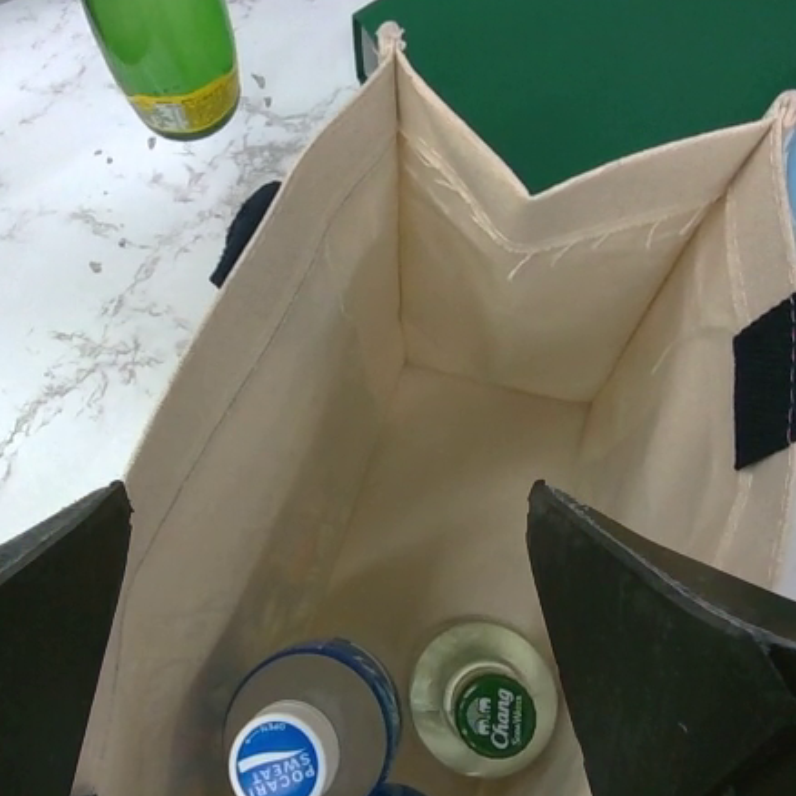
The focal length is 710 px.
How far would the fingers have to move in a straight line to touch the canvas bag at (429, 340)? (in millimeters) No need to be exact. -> About 255 mm.
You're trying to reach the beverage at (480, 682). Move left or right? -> Right, as far as I can tell.
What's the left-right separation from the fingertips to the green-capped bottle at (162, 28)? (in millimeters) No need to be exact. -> It comes to 80 mm to the left.
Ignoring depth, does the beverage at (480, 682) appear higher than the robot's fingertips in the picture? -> No.
